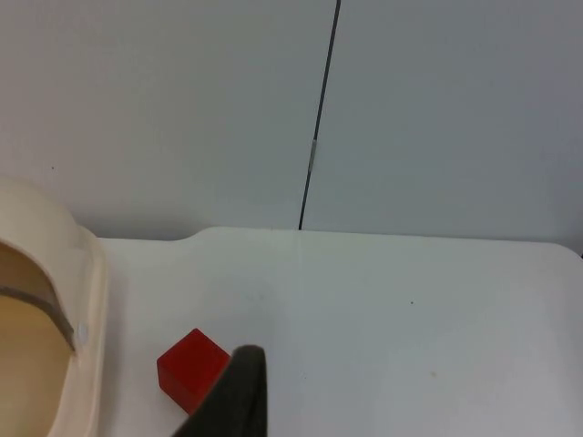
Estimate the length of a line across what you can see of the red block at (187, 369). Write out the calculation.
True size ≈ 6.5 cm
Endpoints: (167, 395), (212, 341)
Size in the image = √((212 − 167)² + (395 − 341)²) = 70 px
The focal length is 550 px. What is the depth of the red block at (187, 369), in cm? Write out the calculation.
Depth = focal length × true size ÷ size in the image = 550 × 6.5 ÷ 70 = 51.1 cm
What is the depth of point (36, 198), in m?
0.39
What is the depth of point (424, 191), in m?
0.67
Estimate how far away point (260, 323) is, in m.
0.60
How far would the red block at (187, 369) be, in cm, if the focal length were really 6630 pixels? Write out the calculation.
Depth = focal length × true size ÷ size in the image = 6630 × 6.5 ÷ 70 = 615.6 cm
